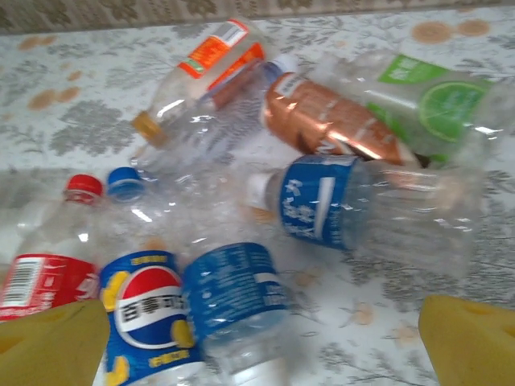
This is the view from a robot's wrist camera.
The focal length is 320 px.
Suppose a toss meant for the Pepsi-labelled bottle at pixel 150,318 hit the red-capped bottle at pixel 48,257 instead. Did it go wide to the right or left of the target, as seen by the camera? left
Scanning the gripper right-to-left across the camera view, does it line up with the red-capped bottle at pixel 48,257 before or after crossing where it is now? after
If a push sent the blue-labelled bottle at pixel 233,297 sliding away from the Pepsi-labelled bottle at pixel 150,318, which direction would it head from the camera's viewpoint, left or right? right
